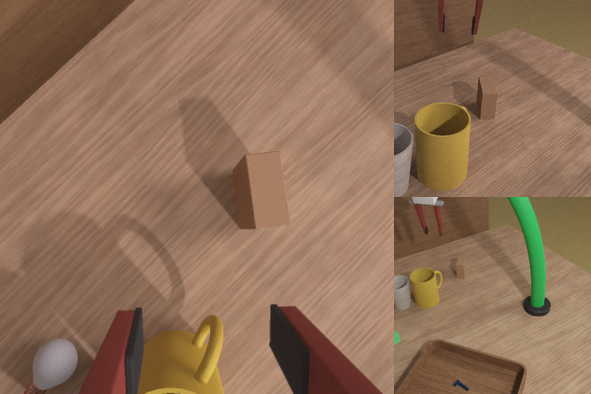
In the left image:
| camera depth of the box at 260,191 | 24.8 cm |
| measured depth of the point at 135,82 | 32.0 cm |
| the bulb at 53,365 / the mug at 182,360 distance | 11.9 cm |
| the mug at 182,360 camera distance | 22.5 cm |
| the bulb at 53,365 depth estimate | 24.8 cm |
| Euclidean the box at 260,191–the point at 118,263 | 15.9 cm |
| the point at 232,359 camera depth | 29.2 cm |
